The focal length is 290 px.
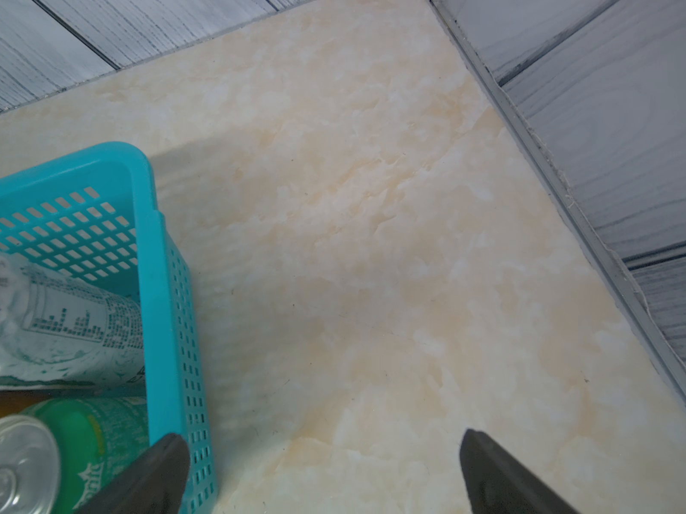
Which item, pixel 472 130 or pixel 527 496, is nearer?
pixel 527 496

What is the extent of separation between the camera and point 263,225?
0.265 metres

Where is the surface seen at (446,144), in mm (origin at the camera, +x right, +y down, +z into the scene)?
(95, -98, 281)

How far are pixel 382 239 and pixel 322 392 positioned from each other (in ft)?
0.415

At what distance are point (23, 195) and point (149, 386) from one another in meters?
0.157

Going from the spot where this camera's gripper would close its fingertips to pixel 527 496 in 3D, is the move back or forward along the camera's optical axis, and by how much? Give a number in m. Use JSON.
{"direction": "back", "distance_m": 0.026}

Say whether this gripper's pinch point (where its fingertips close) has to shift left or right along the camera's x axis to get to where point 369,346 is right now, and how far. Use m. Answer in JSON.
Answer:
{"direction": "right", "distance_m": 0.025}

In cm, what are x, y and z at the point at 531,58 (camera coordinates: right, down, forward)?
(17.9, -17.6, 29.6)

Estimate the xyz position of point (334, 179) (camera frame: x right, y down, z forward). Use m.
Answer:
(-0.009, -0.068, 0.277)

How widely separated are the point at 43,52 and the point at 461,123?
1.646 feet

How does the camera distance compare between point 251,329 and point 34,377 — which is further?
point 251,329

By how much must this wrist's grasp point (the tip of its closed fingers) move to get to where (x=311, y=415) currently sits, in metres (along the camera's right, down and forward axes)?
(-0.018, 0.055, 0.117)

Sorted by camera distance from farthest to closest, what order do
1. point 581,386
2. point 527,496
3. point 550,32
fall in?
point 550,32 → point 581,386 → point 527,496

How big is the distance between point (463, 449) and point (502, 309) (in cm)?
15.8

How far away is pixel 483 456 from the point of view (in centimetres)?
8.3

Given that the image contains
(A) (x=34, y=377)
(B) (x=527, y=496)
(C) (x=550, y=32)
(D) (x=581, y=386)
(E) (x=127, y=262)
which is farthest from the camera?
(C) (x=550, y=32)

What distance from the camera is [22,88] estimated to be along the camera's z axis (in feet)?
1.178

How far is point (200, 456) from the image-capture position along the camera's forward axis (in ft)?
0.579

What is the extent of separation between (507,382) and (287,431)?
16.3 centimetres

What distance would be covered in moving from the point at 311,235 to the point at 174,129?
8.08 inches

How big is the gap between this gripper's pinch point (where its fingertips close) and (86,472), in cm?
11.0

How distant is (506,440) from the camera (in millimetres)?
198

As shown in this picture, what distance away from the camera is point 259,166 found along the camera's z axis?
0.288 m

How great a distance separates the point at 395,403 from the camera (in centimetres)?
20.9

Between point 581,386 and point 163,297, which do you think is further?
point 581,386

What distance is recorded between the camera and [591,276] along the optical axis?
0.232 m

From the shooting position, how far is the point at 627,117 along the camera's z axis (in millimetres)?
248
